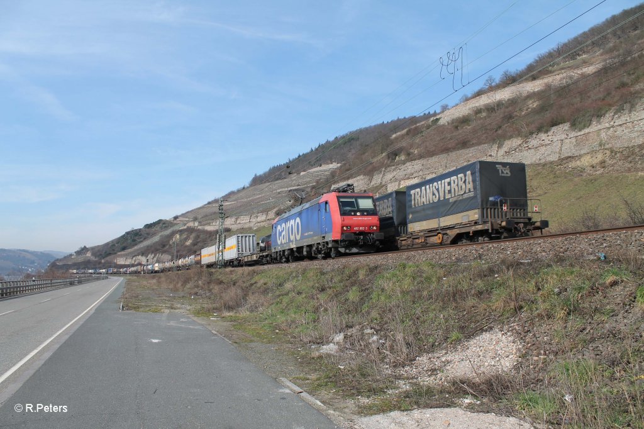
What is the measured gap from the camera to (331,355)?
8945 millimetres

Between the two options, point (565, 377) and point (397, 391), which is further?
point (397, 391)

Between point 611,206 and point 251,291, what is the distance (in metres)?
22.2

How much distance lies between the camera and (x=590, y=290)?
665cm

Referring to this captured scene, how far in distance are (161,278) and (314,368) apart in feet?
165

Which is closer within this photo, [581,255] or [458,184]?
[581,255]

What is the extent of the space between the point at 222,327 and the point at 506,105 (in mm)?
57077

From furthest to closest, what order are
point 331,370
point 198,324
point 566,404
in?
point 198,324 → point 331,370 → point 566,404

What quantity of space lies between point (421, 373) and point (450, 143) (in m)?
53.7

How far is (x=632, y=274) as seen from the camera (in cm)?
659

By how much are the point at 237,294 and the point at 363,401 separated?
15508 mm

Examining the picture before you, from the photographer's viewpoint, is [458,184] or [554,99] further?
[554,99]

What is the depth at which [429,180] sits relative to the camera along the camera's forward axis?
22.5 m

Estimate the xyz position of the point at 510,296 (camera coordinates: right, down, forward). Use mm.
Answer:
(3183, 1382, 7695)

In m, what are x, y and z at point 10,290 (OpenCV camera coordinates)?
(-21.95, 5.38, 32.19)

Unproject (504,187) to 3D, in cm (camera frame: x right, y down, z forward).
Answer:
(782, -118, 1962)

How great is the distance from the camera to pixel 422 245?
23.0 meters

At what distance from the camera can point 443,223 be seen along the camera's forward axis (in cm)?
2102

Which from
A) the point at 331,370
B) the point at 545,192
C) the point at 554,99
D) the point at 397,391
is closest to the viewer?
the point at 397,391

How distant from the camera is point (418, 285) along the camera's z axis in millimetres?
10570

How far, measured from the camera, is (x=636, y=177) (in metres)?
30.7

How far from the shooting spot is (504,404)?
5352mm

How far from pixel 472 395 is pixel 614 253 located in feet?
14.7
